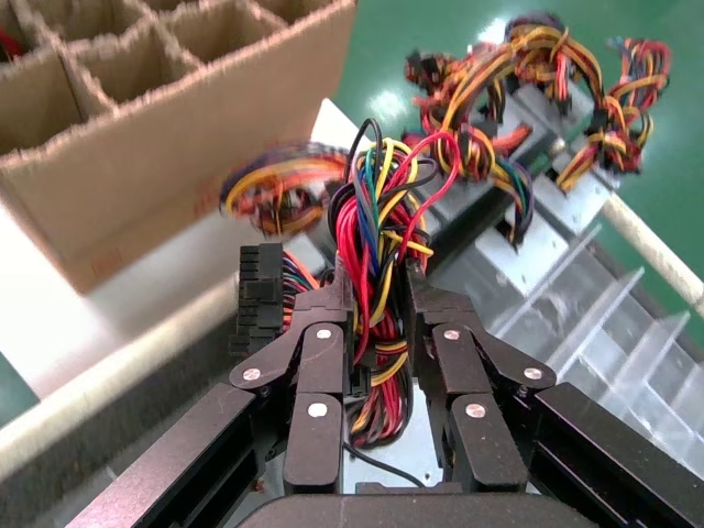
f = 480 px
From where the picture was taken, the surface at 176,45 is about 461mm away.
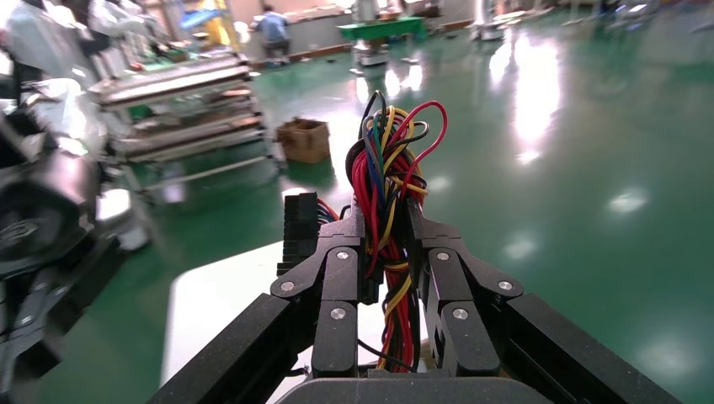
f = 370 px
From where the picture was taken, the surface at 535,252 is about 1927mm away.
